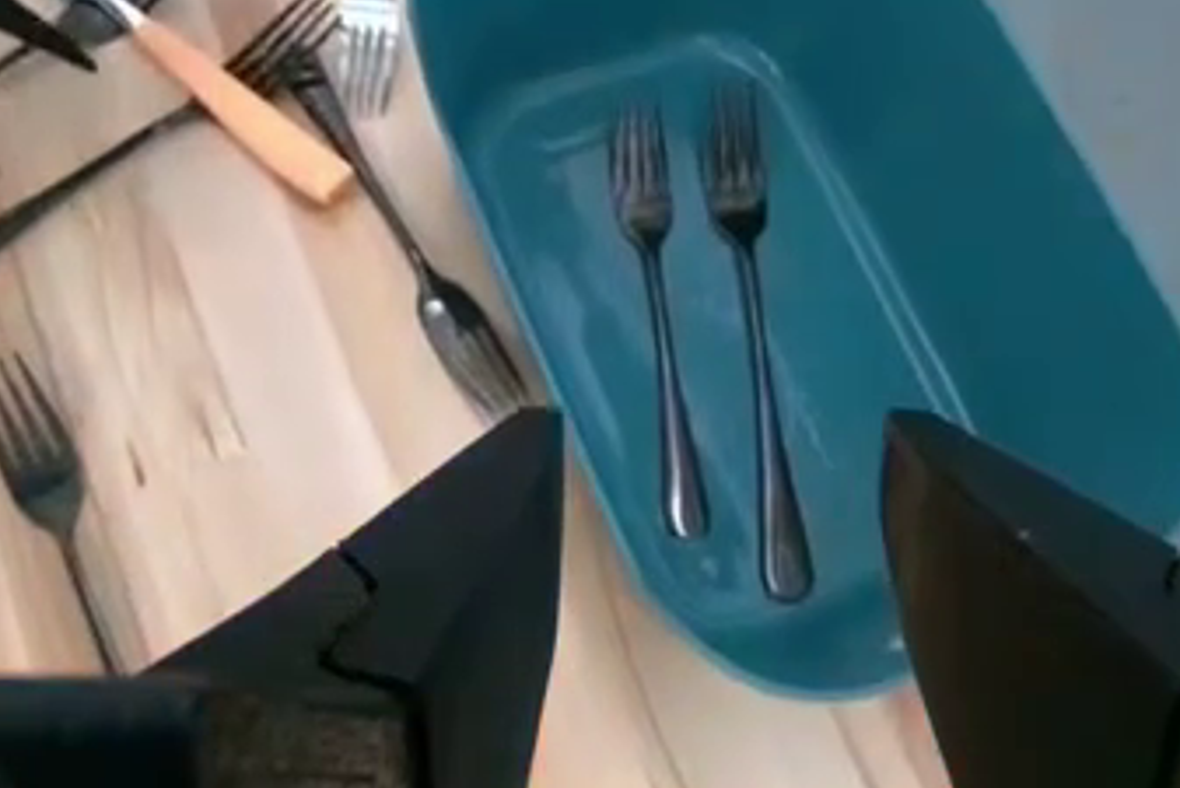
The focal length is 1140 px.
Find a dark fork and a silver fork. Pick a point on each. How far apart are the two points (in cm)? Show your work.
Dark fork: at (737, 148), depth: about 48.2 cm
Silver fork: at (372, 8), depth: about 48.2 cm
Difference in the image plane: about 16.5 cm
Depth difference = 48.2 - 48.2 = 0.0 cm
Total distance = sqrt(difference in the image plane^2 + depth difference^2) = sqrt(16.5^2 + 0.0^2) = 16.5 cm
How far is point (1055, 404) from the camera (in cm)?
40.3
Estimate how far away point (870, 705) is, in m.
0.415
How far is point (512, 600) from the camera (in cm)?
8.6
